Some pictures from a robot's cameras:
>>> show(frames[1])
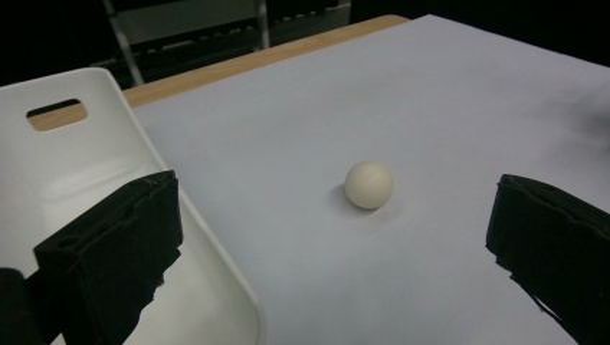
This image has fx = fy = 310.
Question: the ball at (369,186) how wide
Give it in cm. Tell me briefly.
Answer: Roughly 4.1 centimeters.

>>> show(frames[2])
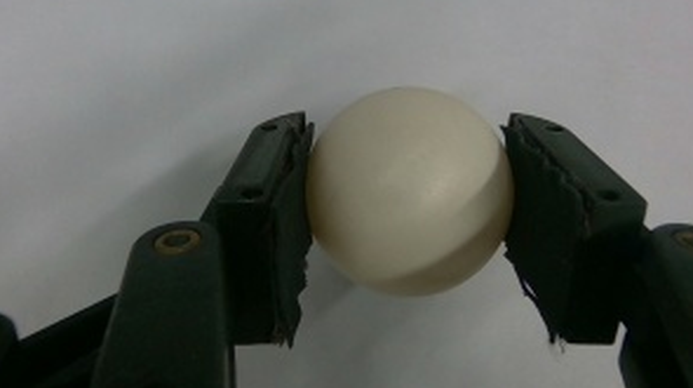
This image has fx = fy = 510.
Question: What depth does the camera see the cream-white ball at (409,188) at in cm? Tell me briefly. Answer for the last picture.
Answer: About 7.5 centimeters from the camera.

